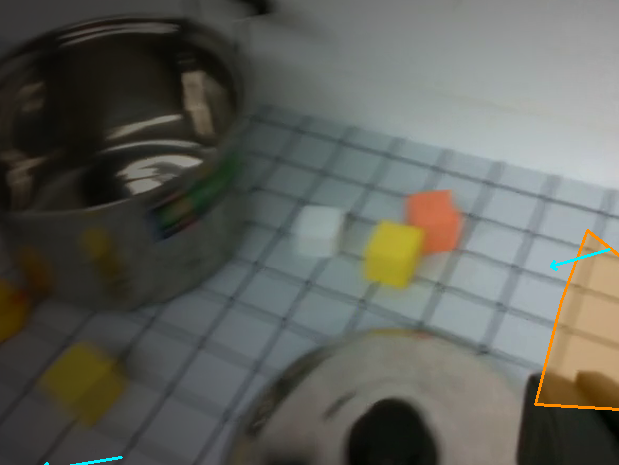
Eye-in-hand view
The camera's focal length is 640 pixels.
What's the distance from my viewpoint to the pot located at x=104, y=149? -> 23.0 inches
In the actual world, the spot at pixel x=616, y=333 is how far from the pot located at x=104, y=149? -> 17.7 inches
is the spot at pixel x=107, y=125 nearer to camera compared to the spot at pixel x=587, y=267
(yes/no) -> No
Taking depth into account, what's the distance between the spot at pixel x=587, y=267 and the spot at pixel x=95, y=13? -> 22.8 inches
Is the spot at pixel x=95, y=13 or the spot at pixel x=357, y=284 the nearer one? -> The spot at pixel x=357, y=284
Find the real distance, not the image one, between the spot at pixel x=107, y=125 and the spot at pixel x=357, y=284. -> 10.6 inches
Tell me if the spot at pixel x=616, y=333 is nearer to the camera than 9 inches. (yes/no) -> No
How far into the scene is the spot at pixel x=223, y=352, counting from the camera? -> 18.8 inches
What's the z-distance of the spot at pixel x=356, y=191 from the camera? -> 22.7 inches
